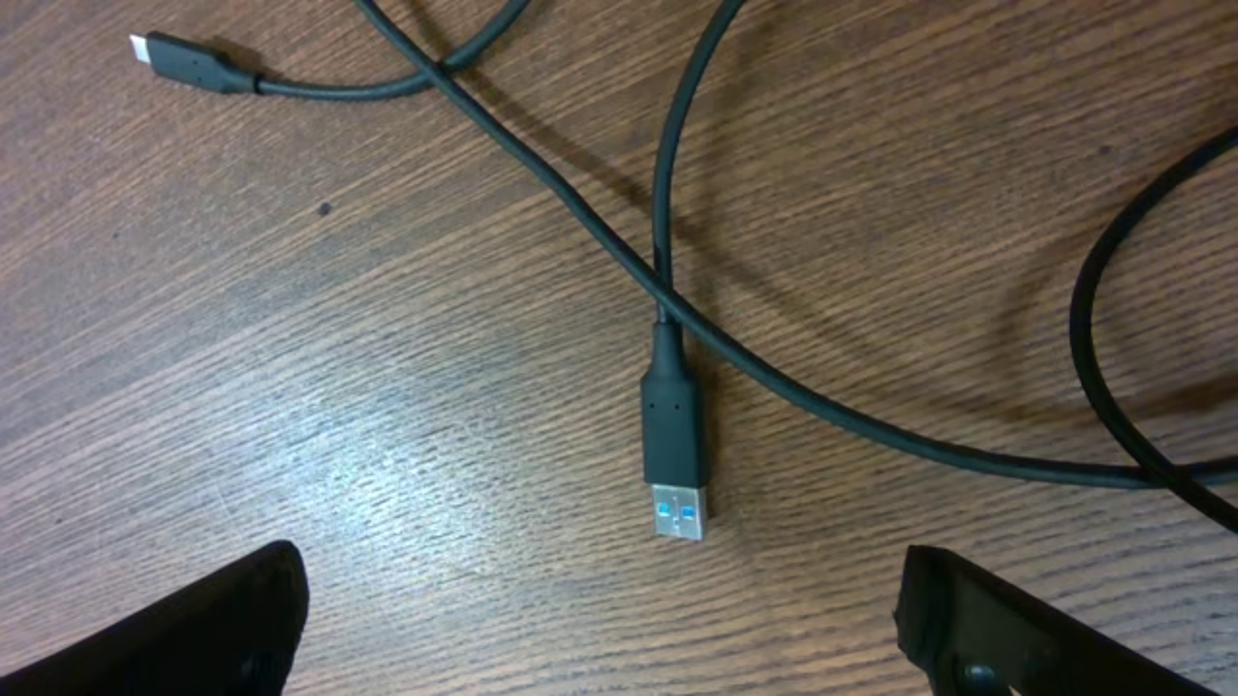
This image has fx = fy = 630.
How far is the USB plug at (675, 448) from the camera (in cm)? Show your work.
Physical size ≈ 4.9 cm
Opposite edges: (668, 323), (680, 537)
Apparent size = sqrt((680 - 668)^2 + (537 - 323)^2) = 214 px
Distance from the camera = focal length * physical size / apparent size = 630 * 4.9 / 214 = 14.4 cm
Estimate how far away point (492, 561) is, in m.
0.162
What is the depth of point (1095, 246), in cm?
12.6
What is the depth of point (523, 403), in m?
0.161
